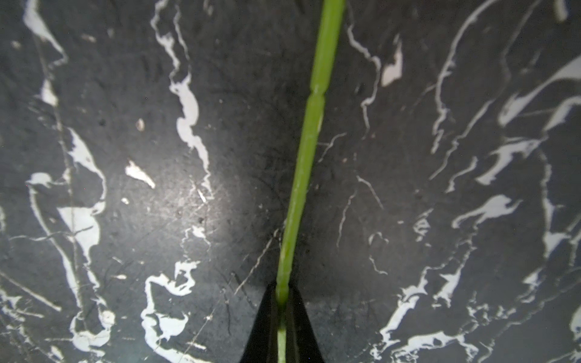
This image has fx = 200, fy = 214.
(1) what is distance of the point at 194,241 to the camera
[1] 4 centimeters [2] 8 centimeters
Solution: 2
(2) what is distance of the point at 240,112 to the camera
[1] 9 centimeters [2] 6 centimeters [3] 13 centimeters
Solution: 2
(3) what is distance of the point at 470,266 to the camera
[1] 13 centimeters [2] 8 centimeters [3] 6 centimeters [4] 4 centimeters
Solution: 2
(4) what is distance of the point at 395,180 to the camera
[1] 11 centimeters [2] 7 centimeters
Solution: 2
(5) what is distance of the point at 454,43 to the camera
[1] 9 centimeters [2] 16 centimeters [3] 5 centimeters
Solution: 3
